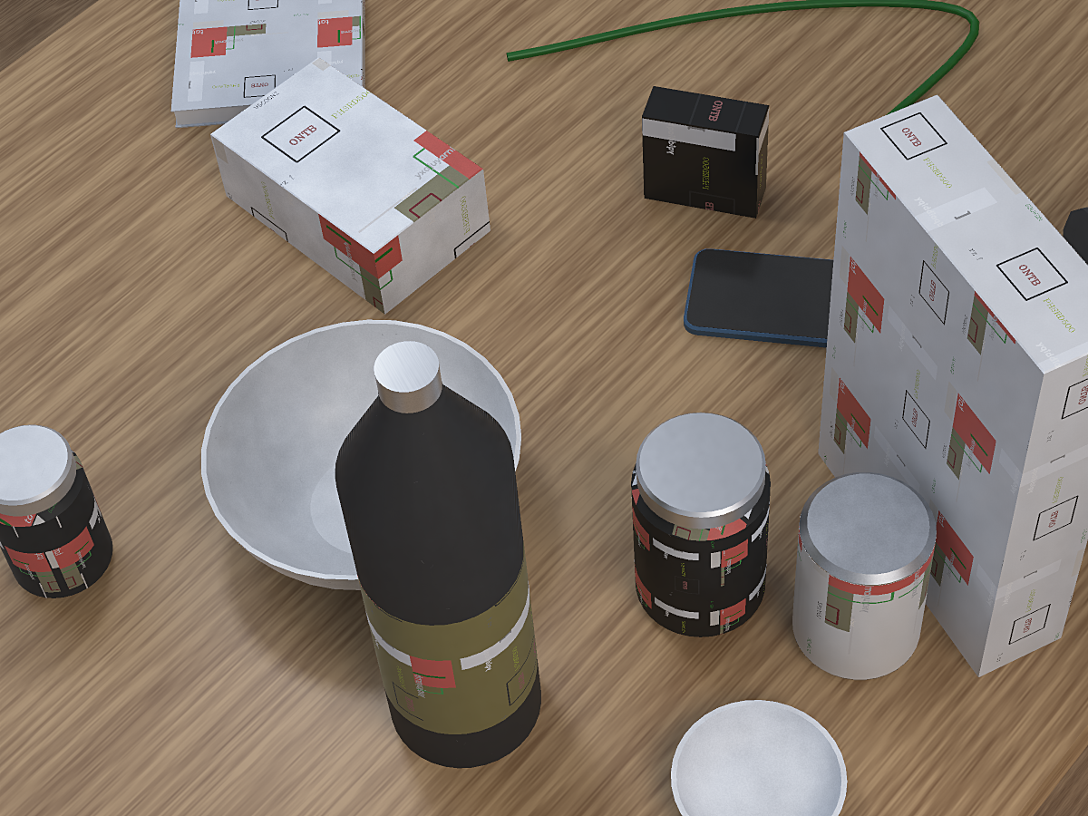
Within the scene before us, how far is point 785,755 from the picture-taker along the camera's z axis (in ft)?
3.817

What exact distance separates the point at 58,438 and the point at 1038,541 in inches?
21.89

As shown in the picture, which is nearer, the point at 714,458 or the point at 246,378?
the point at 714,458

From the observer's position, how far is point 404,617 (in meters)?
1.053

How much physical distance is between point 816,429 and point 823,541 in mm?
192

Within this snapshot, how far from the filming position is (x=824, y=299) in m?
1.358

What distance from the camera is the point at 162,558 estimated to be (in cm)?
127.4

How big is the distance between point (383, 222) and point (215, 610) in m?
0.278

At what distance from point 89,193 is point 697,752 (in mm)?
615

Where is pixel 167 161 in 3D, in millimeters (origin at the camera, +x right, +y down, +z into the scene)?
(-269, -176, 1481)

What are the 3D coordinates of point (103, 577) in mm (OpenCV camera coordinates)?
(-269, 103, 1269)

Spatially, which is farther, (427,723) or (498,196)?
(498,196)

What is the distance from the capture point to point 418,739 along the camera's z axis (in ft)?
3.816

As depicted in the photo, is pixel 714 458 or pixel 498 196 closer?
pixel 714 458

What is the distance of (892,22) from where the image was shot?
60.03 inches

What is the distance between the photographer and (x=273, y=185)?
1383 millimetres

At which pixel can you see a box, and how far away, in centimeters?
(704, 151), 137.8 centimeters

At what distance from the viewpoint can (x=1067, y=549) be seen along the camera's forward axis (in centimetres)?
112.0
